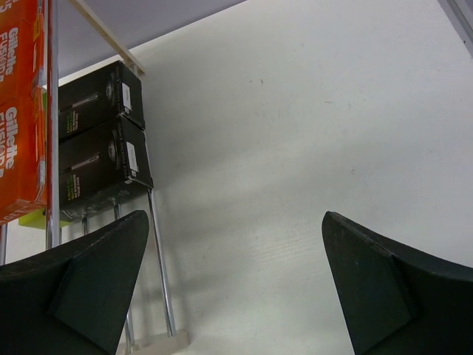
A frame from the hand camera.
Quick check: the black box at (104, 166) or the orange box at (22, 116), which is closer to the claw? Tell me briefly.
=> My pick is the orange box.
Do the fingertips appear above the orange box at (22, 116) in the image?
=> No.
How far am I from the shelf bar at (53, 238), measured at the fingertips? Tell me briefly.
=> The shelf bar at (53, 238) is 16.3 centimeters away.
